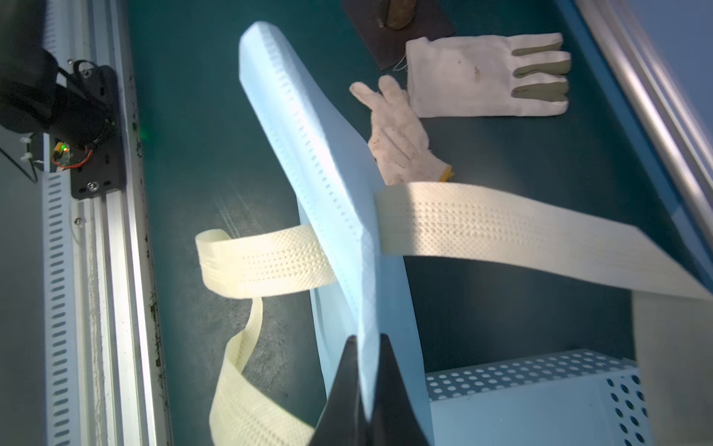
Operator: Does a 20 cm opening suffice to grasp the glove located at (484,75) across its width?
Robot: Yes.
Operator: how big is the glove located at (484,75) lengthwise
Report lengths in cm. Just the number.
Robot: 24.9
